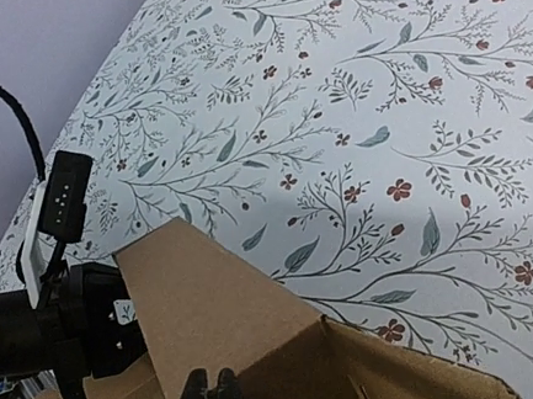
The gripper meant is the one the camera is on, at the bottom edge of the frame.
lateral correction for the cardboard located at <336, 395>	right
fingertip aim correction toward the sheet located at <353, 88> (mm)	right 125; up 8
vertical error from the gripper axis to the cardboard located at <336, 395>, wrist view (mm)	down 26
